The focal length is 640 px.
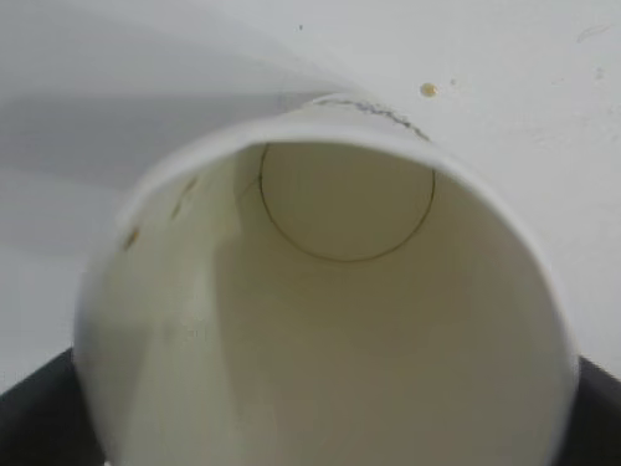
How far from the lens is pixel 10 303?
0.920 feet

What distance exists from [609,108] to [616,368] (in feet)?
0.35

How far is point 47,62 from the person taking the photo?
0.25 m

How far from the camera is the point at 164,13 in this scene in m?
0.24

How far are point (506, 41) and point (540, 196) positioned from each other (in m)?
0.06

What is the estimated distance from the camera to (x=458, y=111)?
231 millimetres

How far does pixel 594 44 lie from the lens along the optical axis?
0.727 feet

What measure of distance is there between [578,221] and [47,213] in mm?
211

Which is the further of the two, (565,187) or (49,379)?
(565,187)

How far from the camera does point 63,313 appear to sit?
0.28m

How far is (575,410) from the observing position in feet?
0.33

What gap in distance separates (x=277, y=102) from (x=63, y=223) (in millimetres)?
103

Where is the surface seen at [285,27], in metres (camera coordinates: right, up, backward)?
(-0.009, 0.074, -0.232)

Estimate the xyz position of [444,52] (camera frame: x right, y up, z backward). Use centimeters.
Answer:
(4.7, 6.3, -22.5)

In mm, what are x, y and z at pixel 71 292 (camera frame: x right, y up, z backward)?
(-102, -25, -276)

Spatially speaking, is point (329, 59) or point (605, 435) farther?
point (329, 59)

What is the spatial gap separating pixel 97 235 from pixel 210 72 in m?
0.08

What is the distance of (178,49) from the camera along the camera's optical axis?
0.24 meters

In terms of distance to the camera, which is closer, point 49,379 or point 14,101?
point 49,379

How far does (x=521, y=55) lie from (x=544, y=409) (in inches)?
5.93

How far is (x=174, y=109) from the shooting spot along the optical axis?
24.7cm
